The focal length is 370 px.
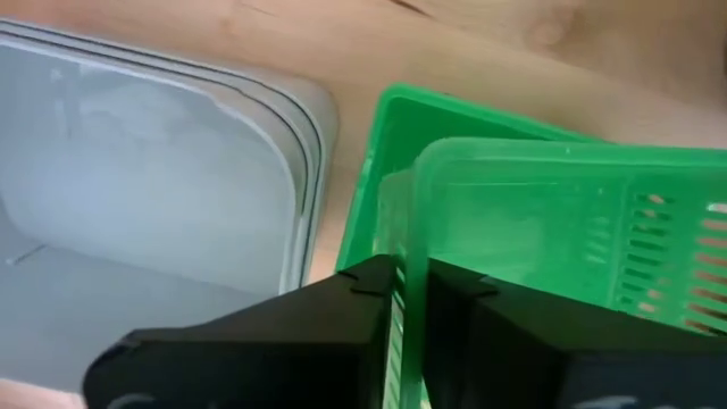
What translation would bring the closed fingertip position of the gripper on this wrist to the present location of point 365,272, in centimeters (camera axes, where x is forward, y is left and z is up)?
(-3.1, 1.0, 0.5)

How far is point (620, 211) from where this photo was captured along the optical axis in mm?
135

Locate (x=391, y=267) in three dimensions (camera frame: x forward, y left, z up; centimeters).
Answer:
(9.0, -0.6, -1.4)

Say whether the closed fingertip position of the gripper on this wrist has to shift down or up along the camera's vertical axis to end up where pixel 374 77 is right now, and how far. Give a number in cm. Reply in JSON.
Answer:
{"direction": "up", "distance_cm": 9.3}

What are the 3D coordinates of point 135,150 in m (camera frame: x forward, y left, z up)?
(0.238, 0.151, 0.038)

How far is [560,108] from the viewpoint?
204 millimetres

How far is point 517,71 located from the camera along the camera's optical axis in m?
0.199

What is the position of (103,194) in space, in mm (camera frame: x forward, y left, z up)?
(256, 185, 9)

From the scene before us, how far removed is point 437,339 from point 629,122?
20.0 cm

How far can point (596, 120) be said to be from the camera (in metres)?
0.205

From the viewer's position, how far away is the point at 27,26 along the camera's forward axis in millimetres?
205

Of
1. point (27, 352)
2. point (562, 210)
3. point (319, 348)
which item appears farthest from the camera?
point (27, 352)

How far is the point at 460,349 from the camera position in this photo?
0.064m

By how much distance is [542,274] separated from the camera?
0.138 meters

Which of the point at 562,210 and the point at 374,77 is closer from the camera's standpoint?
the point at 562,210

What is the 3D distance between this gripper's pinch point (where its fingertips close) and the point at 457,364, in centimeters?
4.5

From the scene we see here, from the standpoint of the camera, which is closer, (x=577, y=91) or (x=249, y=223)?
(x=577, y=91)

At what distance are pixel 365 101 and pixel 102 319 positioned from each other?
19.7 cm

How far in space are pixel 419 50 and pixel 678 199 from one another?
0.446ft

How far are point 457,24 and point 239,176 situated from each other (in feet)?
0.510

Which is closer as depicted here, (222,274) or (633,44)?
(633,44)

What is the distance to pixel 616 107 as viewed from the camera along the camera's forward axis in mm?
201

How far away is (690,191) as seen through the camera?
0.130 metres

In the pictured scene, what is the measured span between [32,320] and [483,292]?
246 millimetres

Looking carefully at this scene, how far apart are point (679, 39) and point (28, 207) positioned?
401 mm

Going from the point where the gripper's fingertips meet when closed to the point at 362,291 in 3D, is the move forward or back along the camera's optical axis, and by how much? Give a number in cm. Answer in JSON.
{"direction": "back", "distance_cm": 4.6}

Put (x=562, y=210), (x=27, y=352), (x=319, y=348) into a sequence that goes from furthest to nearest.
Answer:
(x=27, y=352), (x=562, y=210), (x=319, y=348)
